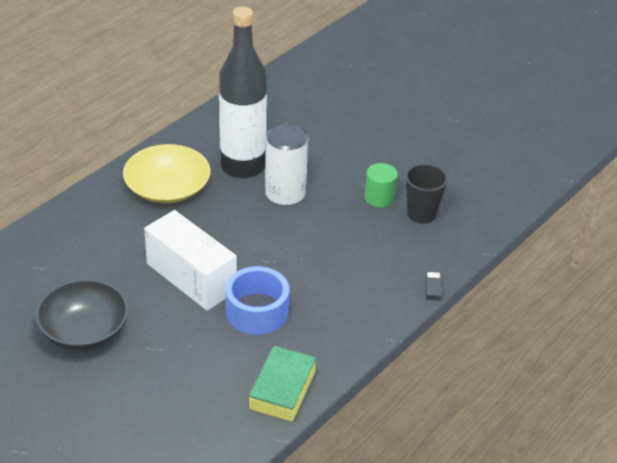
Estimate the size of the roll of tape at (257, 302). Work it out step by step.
Physical size ≈ 10.3 cm
Endpoints: (257, 267), (257, 334)
Apparent size = 334 − 267 = 67 px
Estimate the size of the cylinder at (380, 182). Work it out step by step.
Physical size ≈ 6.8 cm
Endpoints: (378, 205), (383, 164)
Apparent size = √((383 − 378)² + (205 − 164)²) = 41 px
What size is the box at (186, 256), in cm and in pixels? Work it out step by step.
Physical size ≈ 14.9 cm
Endpoints: (148, 226), (225, 286)
Apparent size = √((225 − 148)² + (286 − 226)²) = 98 px
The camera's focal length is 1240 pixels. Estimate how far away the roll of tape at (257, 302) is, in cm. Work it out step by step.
Distance from the camera = focal length × physical size ÷ apparent size = 1240 × 10.3 ÷ 67 = 190.6 cm
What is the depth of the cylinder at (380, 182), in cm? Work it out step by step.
Distance from the camera = focal length × physical size ÷ apparent size = 1240 × 6.8 ÷ 41 = 205.7 cm
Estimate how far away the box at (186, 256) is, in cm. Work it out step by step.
Distance from the camera = focal length × physical size ÷ apparent size = 1240 × 14.9 ÷ 98 = 188.5 cm
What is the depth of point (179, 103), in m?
3.73
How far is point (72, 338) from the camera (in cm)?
178.7
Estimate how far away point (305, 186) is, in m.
2.02
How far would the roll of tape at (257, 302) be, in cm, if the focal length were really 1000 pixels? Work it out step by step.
Distance from the camera = focal length × physical size ÷ apparent size = 1000 × 10.3 ÷ 67 = 153.7 cm
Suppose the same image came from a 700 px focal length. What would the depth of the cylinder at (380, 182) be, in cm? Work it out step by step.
Distance from the camera = focal length × physical size ÷ apparent size = 700 × 6.8 ÷ 41 = 116.1 cm
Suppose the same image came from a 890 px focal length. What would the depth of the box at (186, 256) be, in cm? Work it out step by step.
Distance from the camera = focal length × physical size ÷ apparent size = 890 × 14.9 ÷ 98 = 135.3 cm
